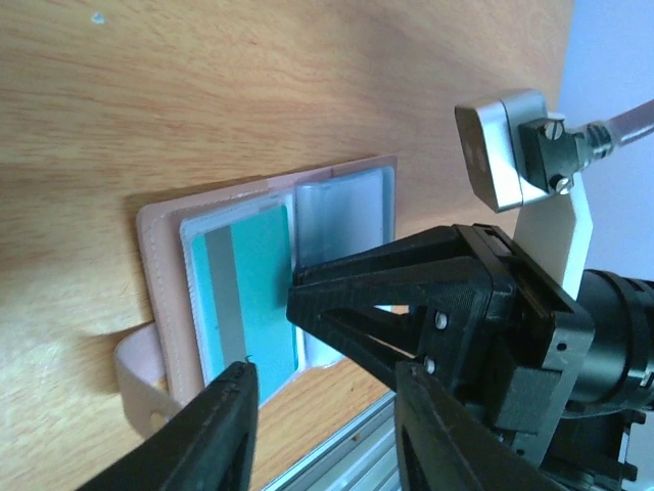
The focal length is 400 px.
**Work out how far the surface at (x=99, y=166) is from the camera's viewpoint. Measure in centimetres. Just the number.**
11.9

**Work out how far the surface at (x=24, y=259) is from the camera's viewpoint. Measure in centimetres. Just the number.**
10.8

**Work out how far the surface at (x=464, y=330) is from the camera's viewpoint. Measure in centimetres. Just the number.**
14.4

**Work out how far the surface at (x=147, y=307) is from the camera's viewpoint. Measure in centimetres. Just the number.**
13.8

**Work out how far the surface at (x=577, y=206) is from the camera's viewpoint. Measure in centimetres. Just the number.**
14.0

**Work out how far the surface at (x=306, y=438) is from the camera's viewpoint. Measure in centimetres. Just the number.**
22.7

